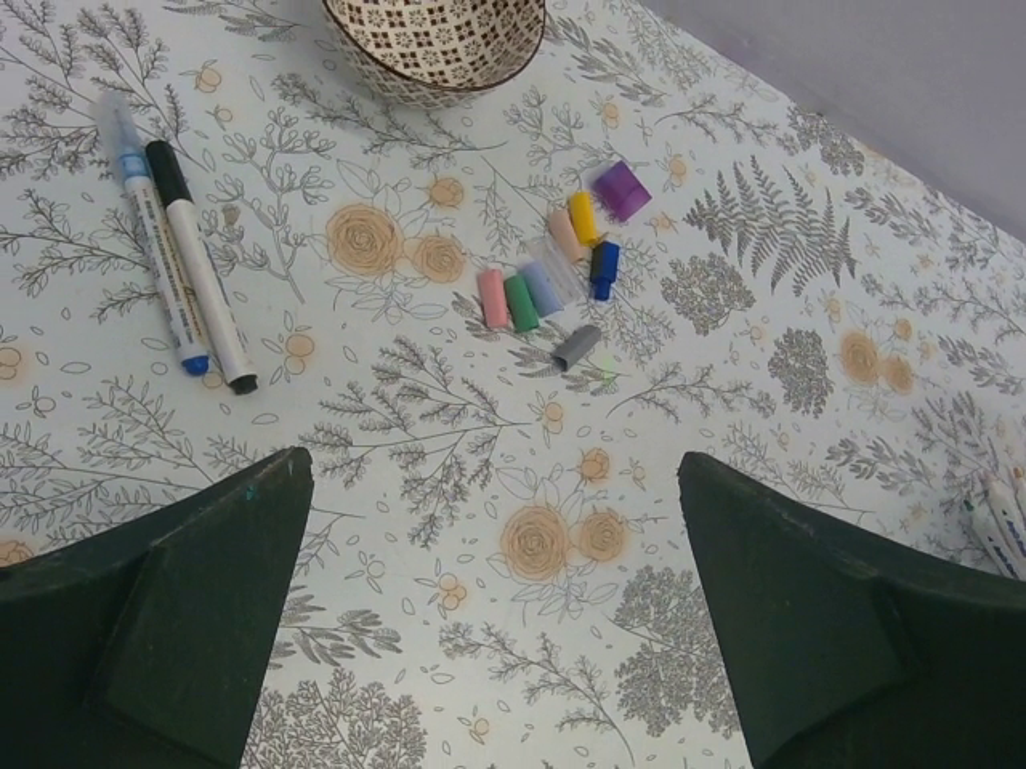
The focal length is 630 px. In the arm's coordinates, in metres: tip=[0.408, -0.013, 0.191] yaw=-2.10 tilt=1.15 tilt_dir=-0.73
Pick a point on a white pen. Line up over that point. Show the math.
White pen: at (241, 375)
Going straight down, the gripper lands at: (356, 501)
Offset right in the picture ≈ -0.057 m
Offset up in the picture ≈ 0.054 m
Picture right, in the arm's axes = (cos(yaw), sin(yaw)) = (cos(-2.10), sin(-2.10)) = (-0.505, -0.863)
Picture up, in the arm's axes = (-sin(yaw), cos(yaw)) = (0.863, -0.505)
Move = offset right × picture right + offset up × picture up = -0.057 × (-0.505, -0.863) + 0.054 × (0.863, -0.505) = (0.075, 0.022) m
New position = tip + move = (0.408, -0.013) + (0.075, 0.022) = (0.483, 0.009) m
Distance to move = √(0.075² + 0.022²) = 0.078 m
Lined up already (within 0.02 m)? 0.078 ≥ 0.02, so no
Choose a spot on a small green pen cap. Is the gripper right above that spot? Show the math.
Small green pen cap: at (518, 297)
Going straight down, the gripper lands at: (356, 501)
Offset right in the picture ≈ 0.079 m
Offset up in the picture ≈ 0.111 m
Picture right, in the arm's axes = (cos(yaw), sin(yaw)) = (cos(-2.10), sin(-2.10)) = (-0.505, -0.863)
Picture up, in the arm's axes = (-sin(yaw), cos(yaw)) = (0.863, -0.505)
Move = offset right × picture right + offset up × picture up = 0.079 × (-0.505, -0.863) + 0.111 × (0.863, -0.505) = (0.056, -0.124) m
New position = tip + move = (0.408, -0.013) + (0.056, -0.124) = (0.464, -0.137) m
Distance to move = √(0.056² + (-0.124)²) = 0.136 m
Lined up (within 0.02 m)? 0.136 ≥ 0.02, so no
